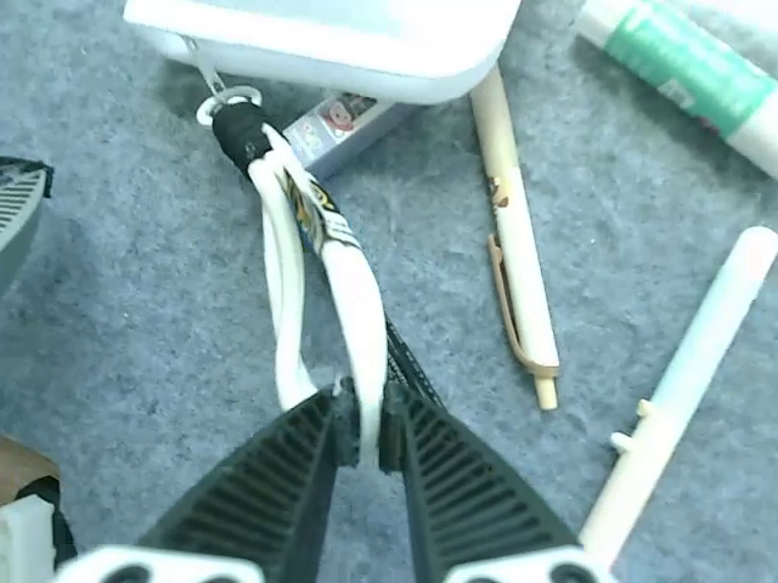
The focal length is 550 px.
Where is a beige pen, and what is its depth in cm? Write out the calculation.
Pixel: (517, 255)
Endpoints: (488, 245), (532, 236)
Span in pixels = √((532 − 488)² + (245 − 236)²) = 45 px
Physical span ≈ 1.4 cm
Depth = focal length × physical span ÷ span in pixels = 550 × 1.4 ÷ 45 = 17.1 cm
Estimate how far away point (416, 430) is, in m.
0.111
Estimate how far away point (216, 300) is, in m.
0.193
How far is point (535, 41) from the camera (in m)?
0.182
